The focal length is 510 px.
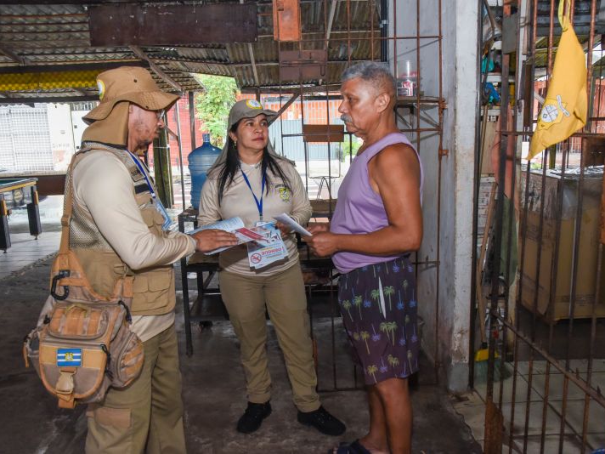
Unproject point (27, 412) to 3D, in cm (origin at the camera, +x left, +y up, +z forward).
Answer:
(187, -127, 352)

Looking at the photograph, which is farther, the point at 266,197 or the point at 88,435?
the point at 266,197

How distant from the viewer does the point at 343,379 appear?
377 centimetres

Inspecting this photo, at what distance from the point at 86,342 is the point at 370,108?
151 cm

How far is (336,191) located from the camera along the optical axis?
33.9 ft

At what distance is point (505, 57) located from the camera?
240cm

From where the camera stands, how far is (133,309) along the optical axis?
6.99 ft

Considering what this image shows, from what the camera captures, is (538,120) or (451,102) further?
(451,102)

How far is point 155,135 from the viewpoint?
2.28m

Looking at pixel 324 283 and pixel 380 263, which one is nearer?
pixel 380 263

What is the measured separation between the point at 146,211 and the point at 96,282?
1.12 feet

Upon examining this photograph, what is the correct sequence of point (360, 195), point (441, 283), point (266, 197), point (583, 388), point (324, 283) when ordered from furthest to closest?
point (324, 283) → point (441, 283) → point (266, 197) → point (360, 195) → point (583, 388)

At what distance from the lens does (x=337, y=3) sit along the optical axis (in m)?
5.30

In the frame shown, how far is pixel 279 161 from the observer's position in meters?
3.14

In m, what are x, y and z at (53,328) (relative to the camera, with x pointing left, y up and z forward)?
(0.95, -0.39, 1.96)

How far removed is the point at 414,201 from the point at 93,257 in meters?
1.31

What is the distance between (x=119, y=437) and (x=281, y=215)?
3.80 ft

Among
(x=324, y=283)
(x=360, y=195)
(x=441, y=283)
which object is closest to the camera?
(x=360, y=195)

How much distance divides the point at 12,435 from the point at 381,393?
95.1 inches

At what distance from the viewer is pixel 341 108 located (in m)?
2.32

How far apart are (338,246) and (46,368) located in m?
1.26

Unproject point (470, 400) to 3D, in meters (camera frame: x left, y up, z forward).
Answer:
(-1.11, -1.15, 3.38)

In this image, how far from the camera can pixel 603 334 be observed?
4491 millimetres
